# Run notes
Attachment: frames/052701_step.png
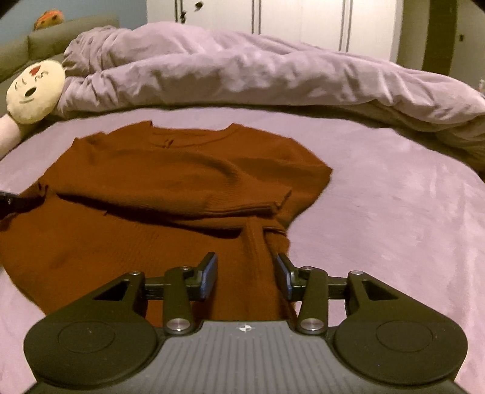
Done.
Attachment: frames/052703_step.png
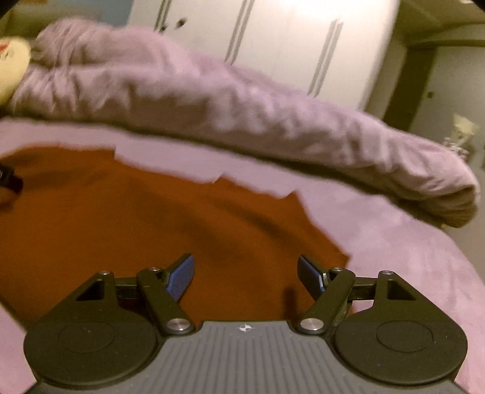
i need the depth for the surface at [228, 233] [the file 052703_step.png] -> Its depth is about 22.2cm.
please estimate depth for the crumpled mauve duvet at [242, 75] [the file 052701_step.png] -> Somewhere near 44.3cm.
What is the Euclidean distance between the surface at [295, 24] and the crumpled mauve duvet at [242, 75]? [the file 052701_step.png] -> Best guess: 174.3cm.
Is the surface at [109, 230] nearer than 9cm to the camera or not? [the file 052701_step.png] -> No
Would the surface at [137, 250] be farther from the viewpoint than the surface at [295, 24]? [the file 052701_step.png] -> No
